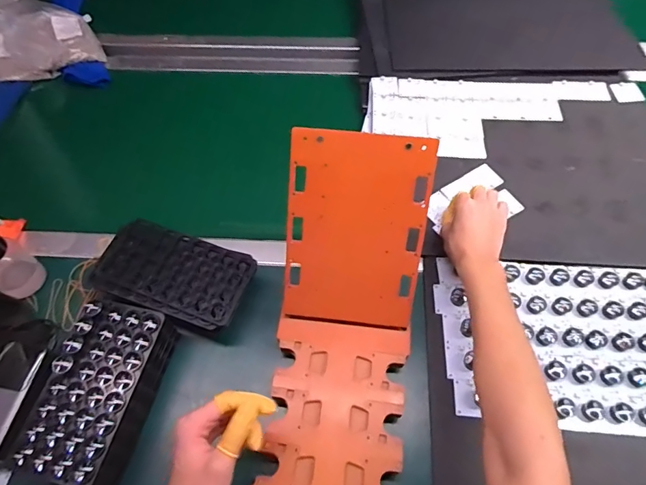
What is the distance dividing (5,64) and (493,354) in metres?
1.008

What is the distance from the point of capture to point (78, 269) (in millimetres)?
618

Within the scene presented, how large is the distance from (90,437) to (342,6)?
1212 mm

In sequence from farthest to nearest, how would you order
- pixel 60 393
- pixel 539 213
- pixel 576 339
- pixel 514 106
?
pixel 514 106 > pixel 539 213 > pixel 576 339 > pixel 60 393

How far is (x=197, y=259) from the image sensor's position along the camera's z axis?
1.881 ft

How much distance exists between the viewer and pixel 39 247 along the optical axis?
63.5cm

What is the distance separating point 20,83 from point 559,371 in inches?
40.94

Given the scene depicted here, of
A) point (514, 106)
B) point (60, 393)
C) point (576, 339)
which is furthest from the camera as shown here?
point (514, 106)

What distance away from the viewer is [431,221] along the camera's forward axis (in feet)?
2.140

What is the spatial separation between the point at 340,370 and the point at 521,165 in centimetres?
45.7

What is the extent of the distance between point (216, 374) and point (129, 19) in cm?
97.8

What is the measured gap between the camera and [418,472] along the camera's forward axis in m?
0.501

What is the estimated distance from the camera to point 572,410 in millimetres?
520

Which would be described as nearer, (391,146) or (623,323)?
(391,146)

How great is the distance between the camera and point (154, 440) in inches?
20.73

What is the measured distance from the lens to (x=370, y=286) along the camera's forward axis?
0.526m

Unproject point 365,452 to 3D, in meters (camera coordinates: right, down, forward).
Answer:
(0.047, 0.234, 0.474)

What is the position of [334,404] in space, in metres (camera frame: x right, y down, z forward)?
(0.014, 0.192, 0.503)

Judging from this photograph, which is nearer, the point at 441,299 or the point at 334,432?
the point at 334,432

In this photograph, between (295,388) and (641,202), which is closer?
(295,388)

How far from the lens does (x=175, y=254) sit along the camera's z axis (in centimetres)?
57.7

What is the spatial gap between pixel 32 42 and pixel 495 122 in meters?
0.893

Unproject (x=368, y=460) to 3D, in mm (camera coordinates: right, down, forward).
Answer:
(50, 240, 470)
